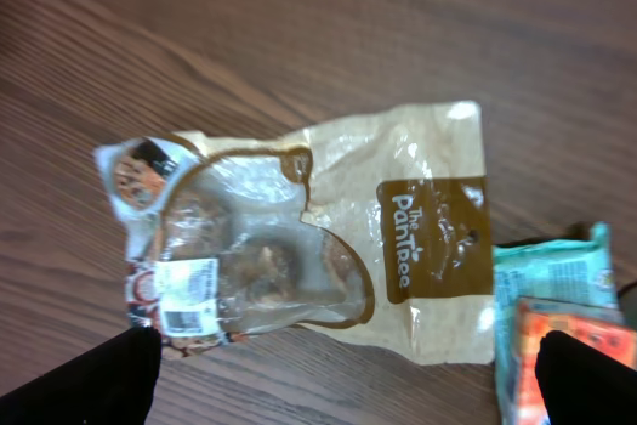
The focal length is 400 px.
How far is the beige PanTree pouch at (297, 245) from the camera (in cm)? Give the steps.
Actual size ~ 21.6 cm
Edge pixels: (129, 259), (489, 230)
Apparent size = sqrt((489 - 129)**2 + (259 - 230)**2) = 361 px
Depth = focal length * actual size / apparent size = 400 * 21.6 / 361 = 23.9 cm
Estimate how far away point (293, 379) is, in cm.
26.5
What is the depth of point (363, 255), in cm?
22.5
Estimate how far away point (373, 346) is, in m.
0.258
